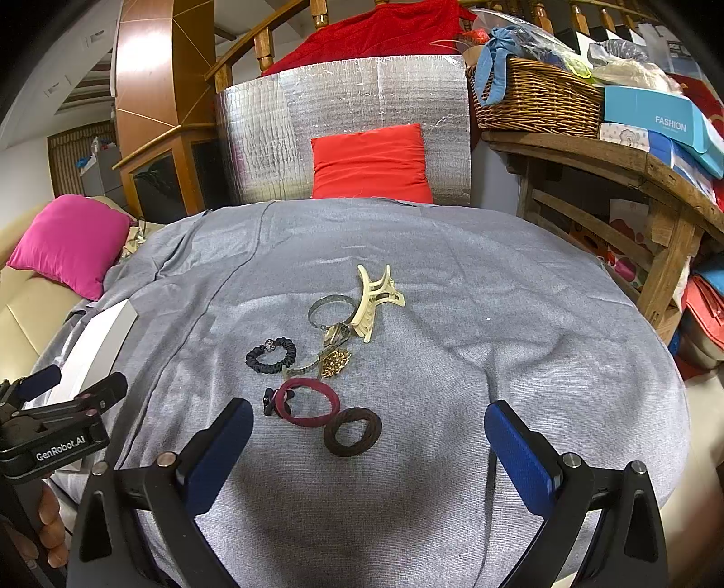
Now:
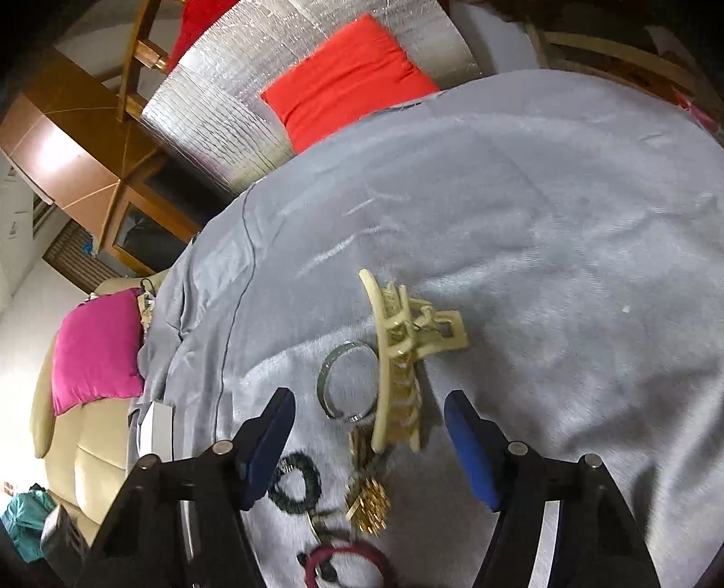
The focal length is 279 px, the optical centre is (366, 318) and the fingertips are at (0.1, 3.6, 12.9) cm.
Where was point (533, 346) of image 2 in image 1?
[435, 316]
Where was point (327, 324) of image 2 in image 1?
[320, 289]
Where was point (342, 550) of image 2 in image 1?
[304, 384]
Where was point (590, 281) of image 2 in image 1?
[473, 305]
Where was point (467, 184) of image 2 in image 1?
[425, 255]
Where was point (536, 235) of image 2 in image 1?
[451, 282]
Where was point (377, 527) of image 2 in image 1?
[336, 370]
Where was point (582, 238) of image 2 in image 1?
[475, 290]
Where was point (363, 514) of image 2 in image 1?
[326, 365]
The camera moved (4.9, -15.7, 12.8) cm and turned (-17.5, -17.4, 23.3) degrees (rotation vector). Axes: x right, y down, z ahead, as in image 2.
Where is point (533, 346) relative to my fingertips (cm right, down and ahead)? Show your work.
In image 1: (435, 316)
Lens distortion: noticeable, but triangulation still works here
With the camera's turn undone = (435, 316) rotated by (17.5, 17.4, -23.3) degrees = (515, 170)
Disparity in y = 170 − 346 = -176 px
Pixels from centre = 170 − 318 = -148 px
Depth = (focal length × move down − pixels from centre × move ahead) ÷ disparity = (279 × (-15.7) − (-148) × 12.8) ÷ (-176) = (-4380.3 − (-1894.4)) ÷ (-176) = -2485.9 ÷ (-176) = 14.1 cm
Right of the camera ≈ 9.7 cm
Down from the camera ≈ 1.6 cm
From the fingertips = (right, down, depth) − fingertips = (9.7, 1.6, 14.1) − (0.1, 3.6, 12.9) = (9.6, -2.0, 1.2) cm
Between the fingers? no
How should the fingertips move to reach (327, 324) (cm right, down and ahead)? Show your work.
In image 1: (320, 289)
Lens distortion: small
With the camera's turn undone = (320, 289) rotated by (17.5, 17.4, -23.3) degrees = (377, 205)
Disparity in y = 205 − 324 = -119 px
Pixels from centre = 205 − 318 = -113 px
Depth = (focal length × move down − pixels from centre × move ahead) ÷ disparity = (279 × (-15.7) − (-113) × 12.8) ÷ (-119) = (-4380.3 − (-1446.4)) ÷ (-119) = -2933.9 ÷ (-119) = 24.7 cm
Right of the camera = (x − centre x) × depth ÷ focal length = (327 − 366) × 24.7 ÷ 279 = -3.5 cm
Down from the camera = (y − centre y) × depth ÷ focal length = (324 − 318) × 24.7 ÷ 279 = 0.5 cm
From the fingertips = (right, down, depth) − fingertips = (-3.5, 0.5, 24.7) − (0.1, 3.6, 12.9) = (-3.6, -3.1, 11.8) cm
Between the fingers? no
